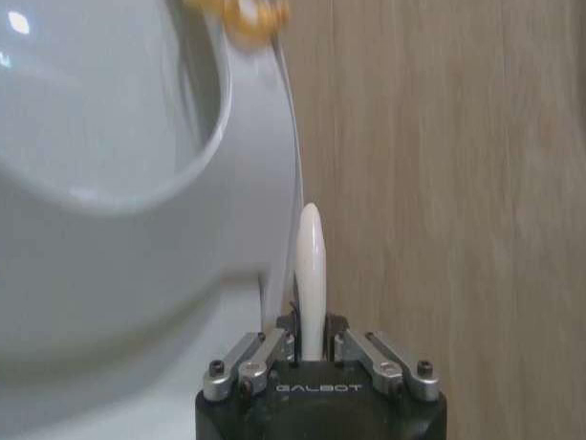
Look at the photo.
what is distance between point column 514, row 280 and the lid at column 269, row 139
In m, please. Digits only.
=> 0.363
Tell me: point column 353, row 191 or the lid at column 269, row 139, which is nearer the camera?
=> lid at column 269, row 139
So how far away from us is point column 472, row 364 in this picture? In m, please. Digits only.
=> 0.421
